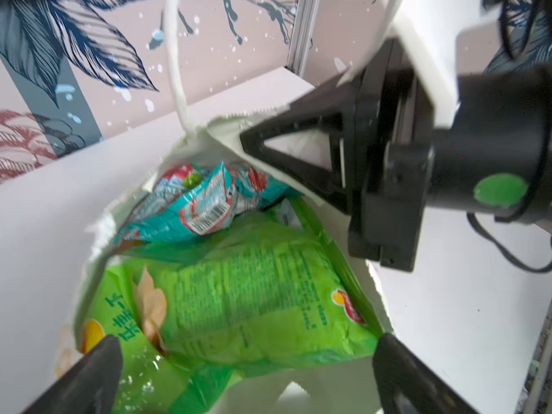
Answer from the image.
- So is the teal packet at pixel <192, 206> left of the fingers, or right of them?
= left
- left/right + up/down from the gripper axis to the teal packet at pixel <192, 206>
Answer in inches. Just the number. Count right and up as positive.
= -1.7, -0.8
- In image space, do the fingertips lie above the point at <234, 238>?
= no
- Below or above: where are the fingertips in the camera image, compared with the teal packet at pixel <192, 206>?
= below
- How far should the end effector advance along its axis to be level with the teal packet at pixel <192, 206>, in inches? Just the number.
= 5.1
